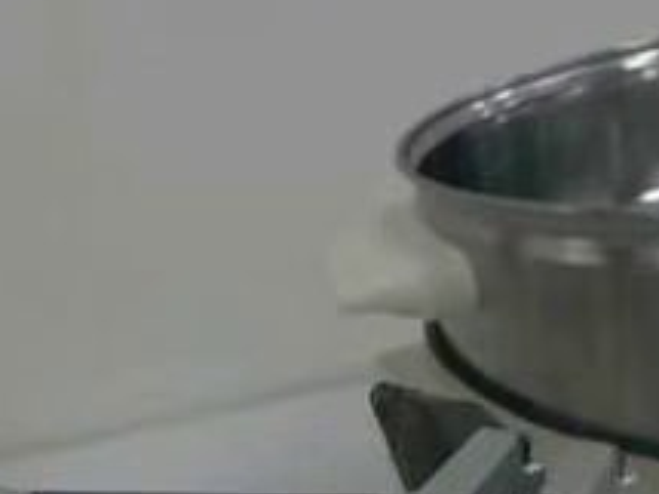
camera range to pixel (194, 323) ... 0.708 m.
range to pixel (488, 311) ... 0.351 m.
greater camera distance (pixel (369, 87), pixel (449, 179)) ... Pixel (369, 87).
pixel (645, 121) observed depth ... 0.501 m.
